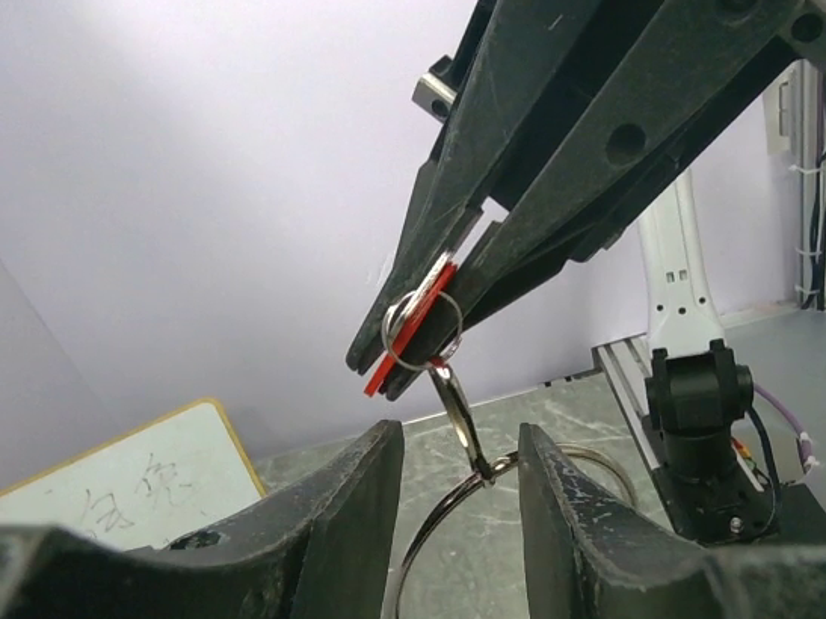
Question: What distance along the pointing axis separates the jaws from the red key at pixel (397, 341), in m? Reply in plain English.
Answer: Projected onto the approach axis, the distance from the fingertips to the red key at pixel (397, 341) comes to 0.006 m.

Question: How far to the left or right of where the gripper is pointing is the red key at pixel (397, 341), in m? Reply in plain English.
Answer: The TCP must translate sideways to align with the red key at pixel (397, 341), by 0.020 m left.

